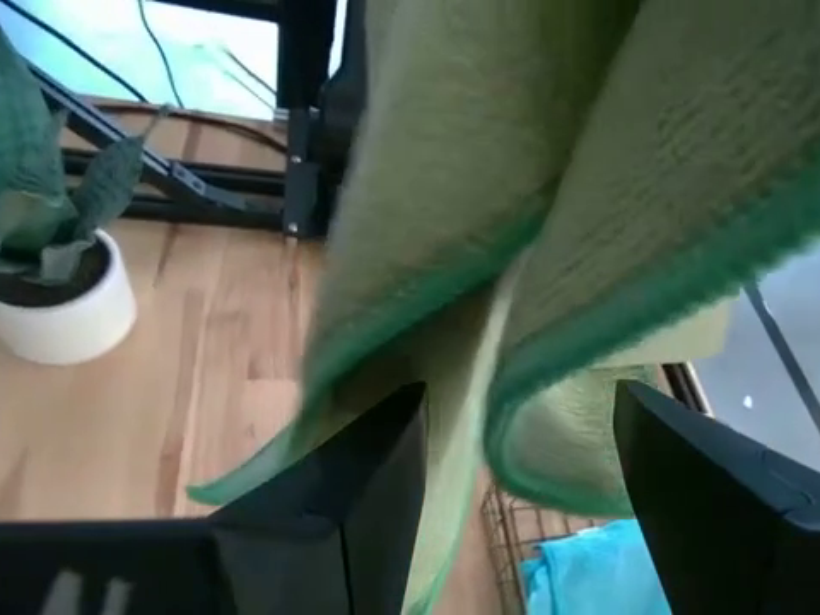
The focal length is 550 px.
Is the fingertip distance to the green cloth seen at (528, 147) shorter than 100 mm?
Yes
